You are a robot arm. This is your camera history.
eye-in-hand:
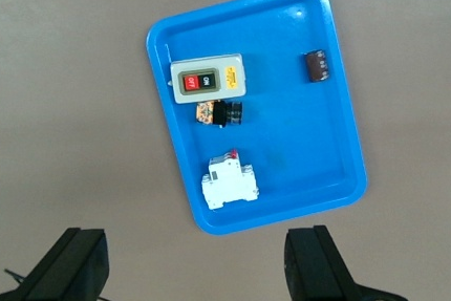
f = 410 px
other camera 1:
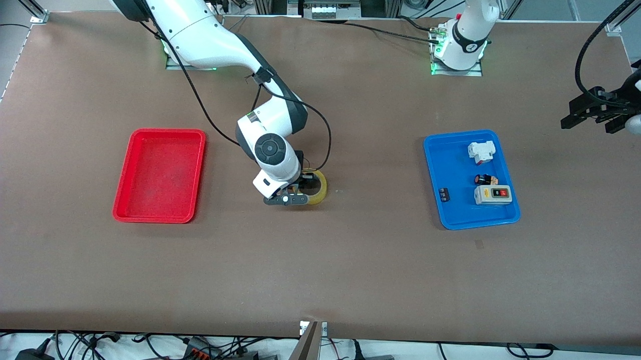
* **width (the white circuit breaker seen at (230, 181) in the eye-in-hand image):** 8.0 centimetres
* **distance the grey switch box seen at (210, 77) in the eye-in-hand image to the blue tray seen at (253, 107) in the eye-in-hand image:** 9.7 centimetres
